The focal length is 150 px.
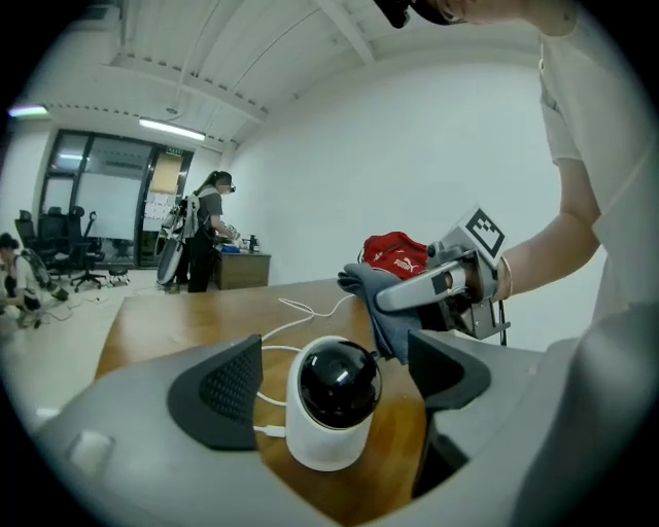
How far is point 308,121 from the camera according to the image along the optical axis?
50.63 inches

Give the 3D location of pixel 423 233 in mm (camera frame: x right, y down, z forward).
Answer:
(481, -149, 751)

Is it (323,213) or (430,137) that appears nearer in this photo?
(430,137)

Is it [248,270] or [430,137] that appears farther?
[248,270]

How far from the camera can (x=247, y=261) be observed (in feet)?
4.319

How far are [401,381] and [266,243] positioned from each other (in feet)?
5.441

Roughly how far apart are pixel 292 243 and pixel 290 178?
0.654m

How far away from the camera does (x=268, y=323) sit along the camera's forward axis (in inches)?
11.88

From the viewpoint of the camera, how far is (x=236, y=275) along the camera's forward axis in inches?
48.90

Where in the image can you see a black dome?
(332, 396)

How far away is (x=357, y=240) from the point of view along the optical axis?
3.221 ft

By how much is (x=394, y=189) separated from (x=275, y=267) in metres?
1.228

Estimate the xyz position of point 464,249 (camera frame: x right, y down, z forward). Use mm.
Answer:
(159, -14, 154)

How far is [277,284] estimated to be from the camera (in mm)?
1454

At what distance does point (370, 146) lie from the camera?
920mm

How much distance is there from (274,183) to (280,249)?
0.762 meters

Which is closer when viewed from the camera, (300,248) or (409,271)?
(409,271)

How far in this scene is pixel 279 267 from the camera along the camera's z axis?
144.4 centimetres
